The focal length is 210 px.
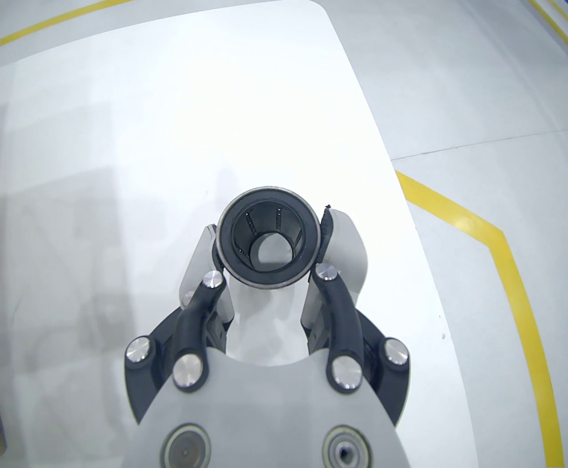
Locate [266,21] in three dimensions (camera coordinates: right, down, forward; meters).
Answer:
(-0.009, -0.234, 0.224)

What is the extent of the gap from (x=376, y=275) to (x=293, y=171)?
0.113 meters

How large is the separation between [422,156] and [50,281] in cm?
113.5

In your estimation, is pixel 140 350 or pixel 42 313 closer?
pixel 140 350

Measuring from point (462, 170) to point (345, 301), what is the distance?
44.92 inches

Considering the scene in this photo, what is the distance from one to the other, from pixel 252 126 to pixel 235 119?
0.017m

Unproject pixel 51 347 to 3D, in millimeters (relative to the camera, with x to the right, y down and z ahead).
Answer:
(-176, 94, 155)

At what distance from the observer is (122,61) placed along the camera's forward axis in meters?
0.210

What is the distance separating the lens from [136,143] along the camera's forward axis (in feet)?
0.625

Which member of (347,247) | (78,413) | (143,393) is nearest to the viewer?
(143,393)

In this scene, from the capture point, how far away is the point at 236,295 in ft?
0.547

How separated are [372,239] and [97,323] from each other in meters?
0.230

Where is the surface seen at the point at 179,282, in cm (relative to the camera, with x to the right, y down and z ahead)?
(-7.6, 4.3, 16.7)

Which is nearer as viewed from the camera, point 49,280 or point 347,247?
point 347,247

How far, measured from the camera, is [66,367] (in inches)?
6.00

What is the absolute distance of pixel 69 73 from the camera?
0.681 ft

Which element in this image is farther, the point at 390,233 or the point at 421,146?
the point at 421,146

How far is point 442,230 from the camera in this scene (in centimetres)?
78.7

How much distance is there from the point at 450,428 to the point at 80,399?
0.945 feet

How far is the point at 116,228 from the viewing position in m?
0.175

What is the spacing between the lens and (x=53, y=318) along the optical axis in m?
0.159

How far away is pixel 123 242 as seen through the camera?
6.80 inches

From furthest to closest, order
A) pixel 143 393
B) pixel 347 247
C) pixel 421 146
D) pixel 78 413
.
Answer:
pixel 421 146, pixel 78 413, pixel 347 247, pixel 143 393
